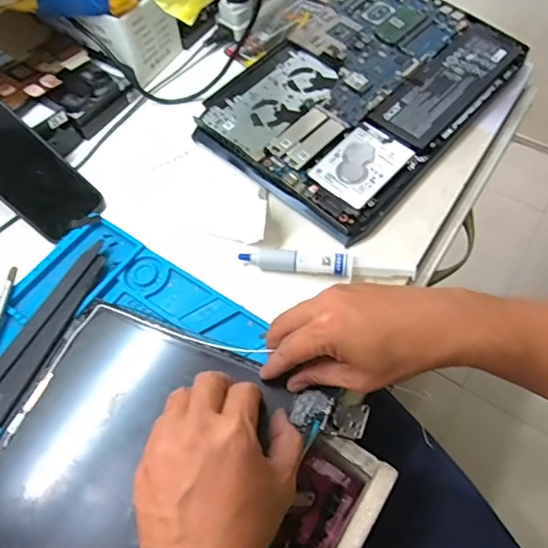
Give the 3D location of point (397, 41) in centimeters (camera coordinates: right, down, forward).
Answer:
(15.9, -29.9, 58.7)

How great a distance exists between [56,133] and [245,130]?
8.42 inches

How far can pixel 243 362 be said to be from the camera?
0.42m

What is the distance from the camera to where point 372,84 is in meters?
0.55

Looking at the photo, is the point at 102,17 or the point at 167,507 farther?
the point at 102,17

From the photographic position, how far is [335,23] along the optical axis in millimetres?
601

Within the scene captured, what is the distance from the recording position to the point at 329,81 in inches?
22.23

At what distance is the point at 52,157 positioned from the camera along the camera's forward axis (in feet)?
1.61

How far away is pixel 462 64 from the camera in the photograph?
55.9cm

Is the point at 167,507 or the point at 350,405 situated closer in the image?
the point at 167,507

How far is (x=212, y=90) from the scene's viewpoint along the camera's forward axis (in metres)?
0.59

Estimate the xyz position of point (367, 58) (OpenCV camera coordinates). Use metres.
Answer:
(0.117, -0.271, 0.575)

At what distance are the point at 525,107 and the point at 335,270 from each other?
15.10 inches

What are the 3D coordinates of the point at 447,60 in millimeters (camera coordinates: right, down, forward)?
(214, -265, 567)

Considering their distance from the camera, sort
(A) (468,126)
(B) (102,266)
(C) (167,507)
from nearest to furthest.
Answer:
(C) (167,507)
(B) (102,266)
(A) (468,126)

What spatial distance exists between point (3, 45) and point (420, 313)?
579 mm

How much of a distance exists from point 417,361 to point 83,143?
0.47 metres

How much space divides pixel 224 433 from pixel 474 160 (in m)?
0.42

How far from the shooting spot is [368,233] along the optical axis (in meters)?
0.48

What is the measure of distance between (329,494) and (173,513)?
0.713ft

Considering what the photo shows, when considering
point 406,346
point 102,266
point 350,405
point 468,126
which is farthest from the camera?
point 468,126

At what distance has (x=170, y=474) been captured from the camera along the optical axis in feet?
0.94

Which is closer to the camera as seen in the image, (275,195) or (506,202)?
(275,195)
